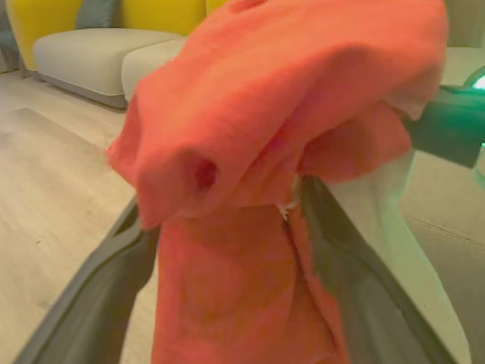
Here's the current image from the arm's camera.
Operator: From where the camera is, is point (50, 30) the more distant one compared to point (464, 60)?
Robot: yep
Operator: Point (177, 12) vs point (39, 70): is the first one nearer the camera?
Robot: yep
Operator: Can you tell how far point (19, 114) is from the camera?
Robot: The z-distance from the camera to point (19, 114) is 2.02 meters.
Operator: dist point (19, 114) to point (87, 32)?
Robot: In the real scene, point (19, 114) and point (87, 32) are separated by 0.72 meters, point to point.
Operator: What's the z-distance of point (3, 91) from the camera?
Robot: Point (3, 91) lies at roughly 2.48 meters from the camera.
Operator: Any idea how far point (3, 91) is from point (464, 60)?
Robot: The straight-line distance between point (3, 91) and point (464, 60) is 2.92 meters.
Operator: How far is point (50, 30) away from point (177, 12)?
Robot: distance from point (50, 30) to point (177, 12) is roughly 1.17 meters
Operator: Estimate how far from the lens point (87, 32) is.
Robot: In camera coordinates, point (87, 32) has a depth of 2.24 meters.
